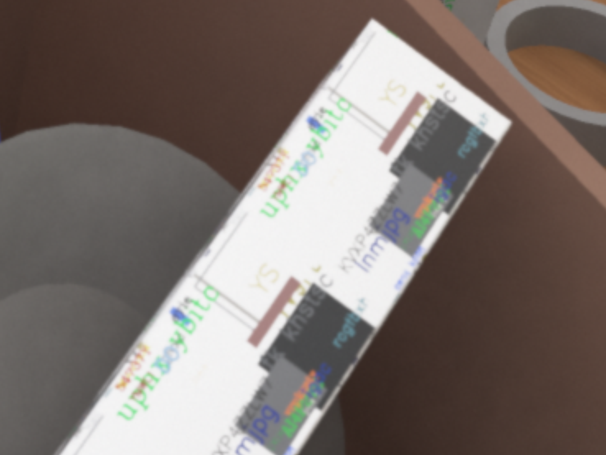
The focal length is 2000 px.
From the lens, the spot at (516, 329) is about 561 mm away.
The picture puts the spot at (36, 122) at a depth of 777 mm.
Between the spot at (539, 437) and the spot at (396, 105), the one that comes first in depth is the spot at (396, 105).
